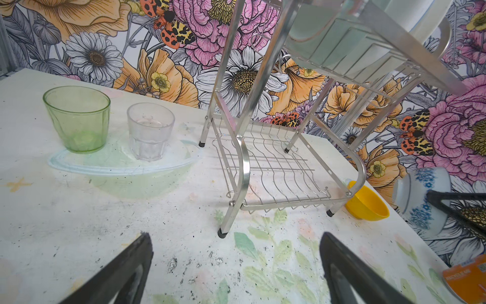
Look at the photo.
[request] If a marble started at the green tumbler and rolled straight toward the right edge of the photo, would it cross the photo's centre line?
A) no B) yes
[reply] B) yes
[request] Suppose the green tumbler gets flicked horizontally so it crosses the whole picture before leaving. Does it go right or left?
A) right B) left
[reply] A) right
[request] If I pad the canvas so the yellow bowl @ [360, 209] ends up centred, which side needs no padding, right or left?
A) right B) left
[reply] B) left
